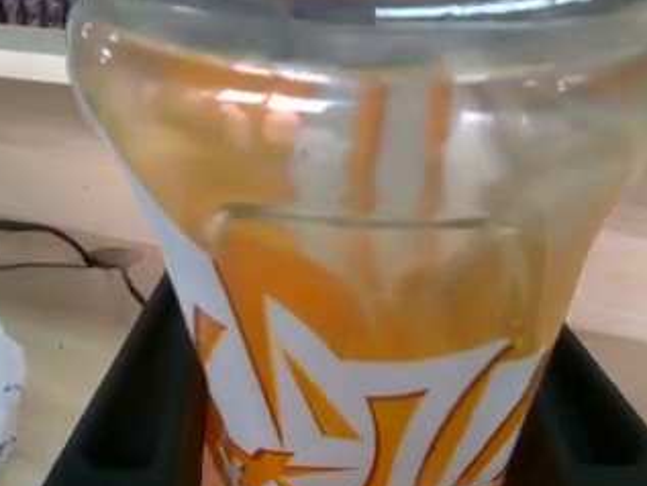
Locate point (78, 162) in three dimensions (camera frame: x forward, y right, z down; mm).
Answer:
(555, -206, -67)

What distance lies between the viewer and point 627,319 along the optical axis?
1.473ft

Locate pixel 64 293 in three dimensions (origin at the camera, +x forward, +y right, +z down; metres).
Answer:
(0.480, -0.191, 0.037)

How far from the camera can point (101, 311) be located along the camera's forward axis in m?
0.457

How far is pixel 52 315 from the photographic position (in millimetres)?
453

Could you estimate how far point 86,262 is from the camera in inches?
20.74

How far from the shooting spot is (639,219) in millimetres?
423

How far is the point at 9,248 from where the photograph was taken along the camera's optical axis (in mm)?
544

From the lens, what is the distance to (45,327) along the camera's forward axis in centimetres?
43.6

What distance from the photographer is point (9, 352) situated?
0.344 metres

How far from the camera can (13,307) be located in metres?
0.461

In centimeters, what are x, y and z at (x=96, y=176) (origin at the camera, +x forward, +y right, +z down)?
(55.5, -19.0, -5.5)
